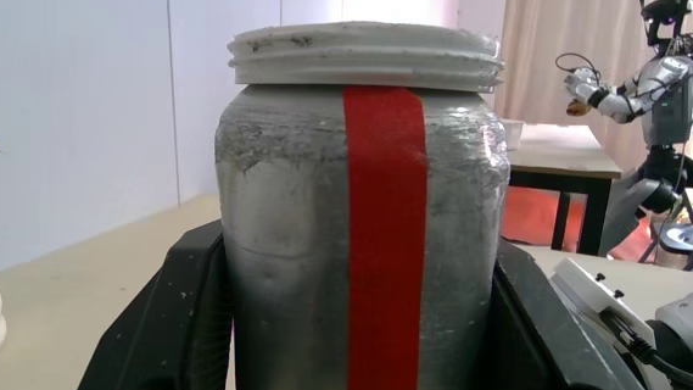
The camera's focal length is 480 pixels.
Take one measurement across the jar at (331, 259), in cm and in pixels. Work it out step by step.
True size ≈ 4.0 cm
Endpoints: (228, 259), (493, 259)
Apparent size = 493 − 228 = 265 px
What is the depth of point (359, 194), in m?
0.062
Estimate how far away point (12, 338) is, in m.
0.449
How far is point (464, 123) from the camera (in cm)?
6.5
